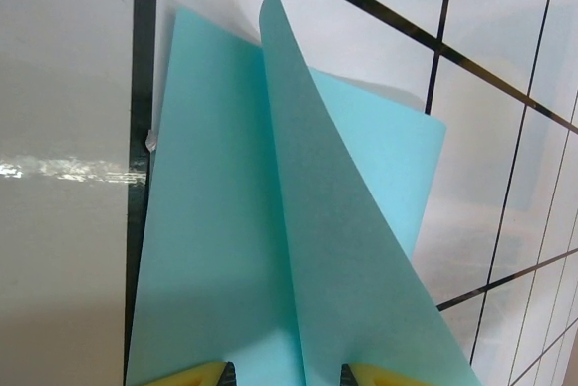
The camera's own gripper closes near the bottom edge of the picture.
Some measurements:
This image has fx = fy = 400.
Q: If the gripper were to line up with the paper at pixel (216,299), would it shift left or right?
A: left
